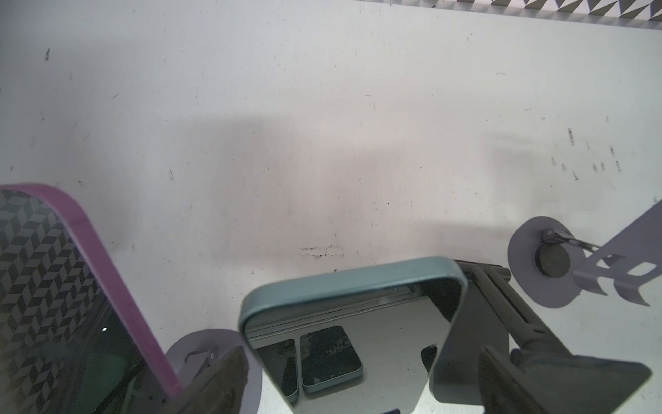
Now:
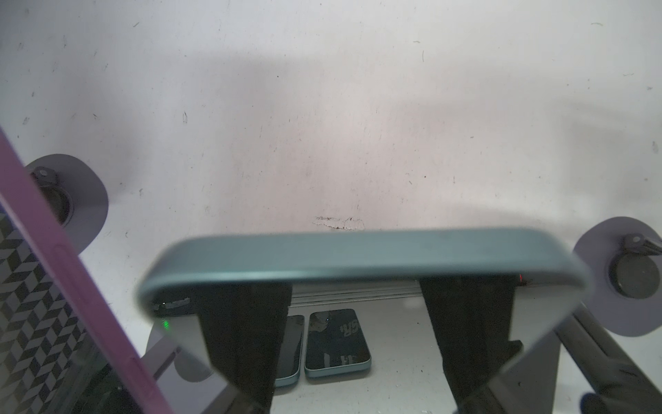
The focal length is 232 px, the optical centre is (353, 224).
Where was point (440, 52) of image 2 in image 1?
[387, 102]
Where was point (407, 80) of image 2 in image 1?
[364, 126]
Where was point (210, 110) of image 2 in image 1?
[194, 166]
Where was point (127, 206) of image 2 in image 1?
[120, 263]
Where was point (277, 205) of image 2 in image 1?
[265, 243]
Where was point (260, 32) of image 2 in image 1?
[234, 95]
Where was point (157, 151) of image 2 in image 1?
[147, 209]
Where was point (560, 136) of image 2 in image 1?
[486, 160]
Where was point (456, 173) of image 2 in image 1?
[412, 197]
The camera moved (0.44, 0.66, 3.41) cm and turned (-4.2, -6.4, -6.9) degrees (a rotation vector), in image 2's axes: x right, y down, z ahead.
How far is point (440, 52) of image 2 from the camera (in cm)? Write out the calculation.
Match in image 1: (387, 102)
Lens distortion: small, but non-square pixels can throw off triangulation
Estimated depth ~ 21.1 cm
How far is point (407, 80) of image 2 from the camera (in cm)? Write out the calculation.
Match in image 1: (364, 126)
Lens distortion: small, but non-square pixels can throw off triangulation
Estimated depth ~ 20.7 cm
